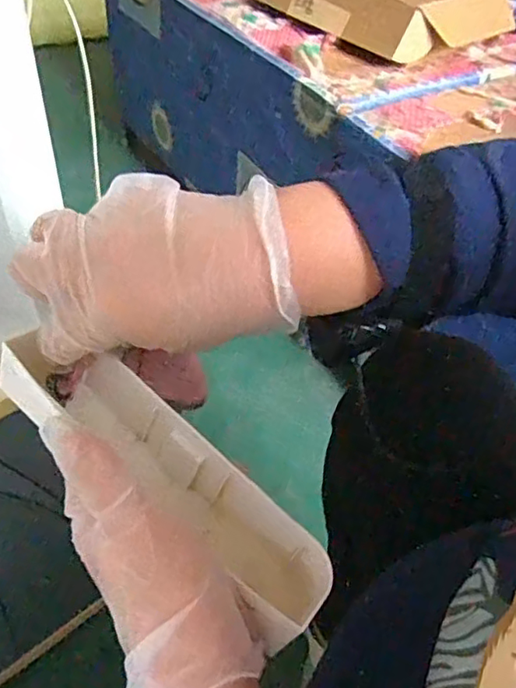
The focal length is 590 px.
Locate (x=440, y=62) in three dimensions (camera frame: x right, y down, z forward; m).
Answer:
(0.313, -0.479, 1.052)

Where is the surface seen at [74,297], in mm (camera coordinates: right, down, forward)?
(-87, -22, 281)

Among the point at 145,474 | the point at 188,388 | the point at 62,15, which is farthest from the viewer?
the point at 62,15

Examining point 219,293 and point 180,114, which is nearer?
point 219,293

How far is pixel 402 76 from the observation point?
1.008m

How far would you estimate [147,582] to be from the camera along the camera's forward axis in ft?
0.825

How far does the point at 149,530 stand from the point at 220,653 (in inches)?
2.34

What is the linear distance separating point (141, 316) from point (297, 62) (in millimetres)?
860

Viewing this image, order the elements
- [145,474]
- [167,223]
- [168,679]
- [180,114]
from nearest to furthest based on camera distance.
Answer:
1. [168,679]
2. [167,223]
3. [145,474]
4. [180,114]

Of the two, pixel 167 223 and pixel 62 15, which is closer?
pixel 167 223

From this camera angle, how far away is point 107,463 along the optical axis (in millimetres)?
277

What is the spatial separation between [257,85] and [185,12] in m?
0.270

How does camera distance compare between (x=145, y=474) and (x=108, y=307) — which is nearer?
(x=108, y=307)

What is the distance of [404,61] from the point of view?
1.036 m

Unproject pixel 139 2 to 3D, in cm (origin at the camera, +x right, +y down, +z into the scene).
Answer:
(-26.3, -75.5, 136.9)

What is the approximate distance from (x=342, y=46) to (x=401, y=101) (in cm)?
22.6

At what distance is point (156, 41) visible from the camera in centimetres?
136.4

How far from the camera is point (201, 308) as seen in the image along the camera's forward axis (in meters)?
0.285

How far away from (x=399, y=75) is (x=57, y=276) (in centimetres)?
89.7

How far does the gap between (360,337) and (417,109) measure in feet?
2.267

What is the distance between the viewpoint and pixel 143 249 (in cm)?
28.0

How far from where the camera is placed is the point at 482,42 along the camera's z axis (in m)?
1.073

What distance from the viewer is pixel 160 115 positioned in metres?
1.474
